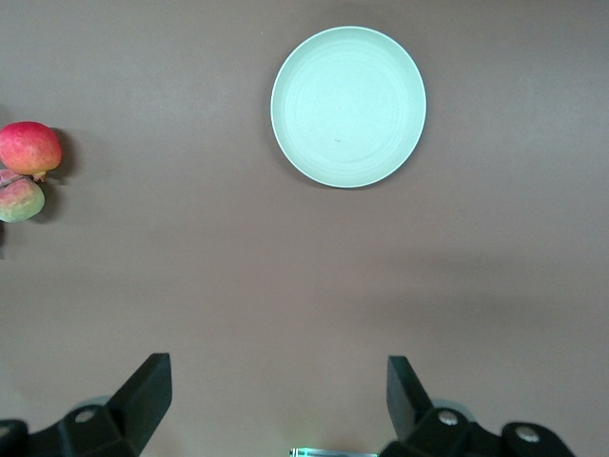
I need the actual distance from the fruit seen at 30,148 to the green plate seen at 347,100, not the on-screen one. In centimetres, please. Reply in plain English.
The Euclidean distance from the fruit seen at 30,148 to the green plate seen at 347,100 measures 46 cm.
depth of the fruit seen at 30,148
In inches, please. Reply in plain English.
Measured from the camera, the fruit seen at 30,148 is 20 in away.
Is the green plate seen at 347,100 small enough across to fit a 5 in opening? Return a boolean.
false
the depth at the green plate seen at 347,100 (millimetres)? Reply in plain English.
In this image, the depth of the green plate seen at 347,100 is roughly 549 mm.
